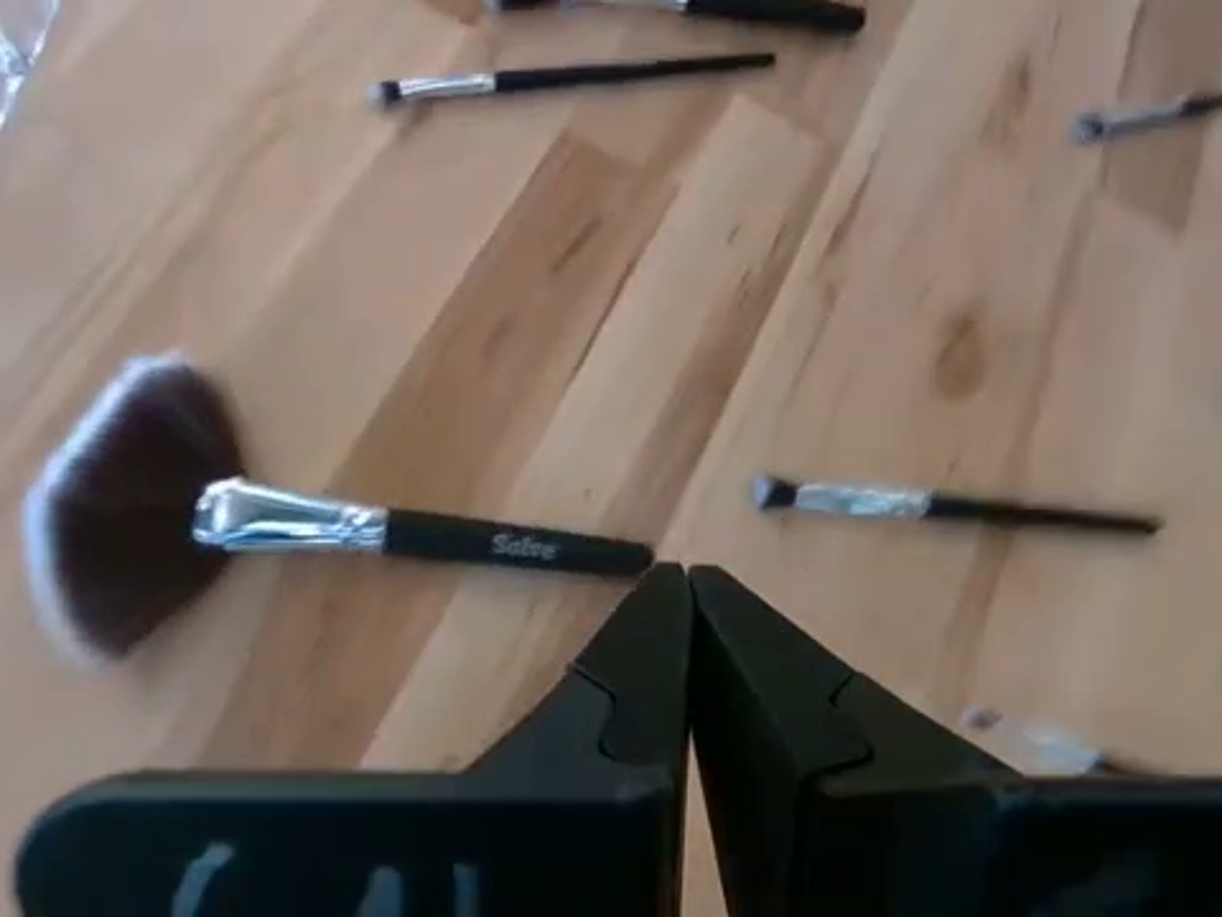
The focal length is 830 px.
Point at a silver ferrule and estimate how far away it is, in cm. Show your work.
Location: (255, 518)
Edge pixels: (194, 515), (385, 515)
Size in the image = 385 - 194 = 191 px
Actual size ≈ 4.8 cm
Depth = focal length * actual size / size in the image = 830 * 4.8 / 191 = 20.9 cm
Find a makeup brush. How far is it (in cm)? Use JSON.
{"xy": [777, 495], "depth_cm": 24.8}
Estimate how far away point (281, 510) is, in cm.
21.6
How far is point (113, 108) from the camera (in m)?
0.247
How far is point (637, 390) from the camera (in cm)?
25.3
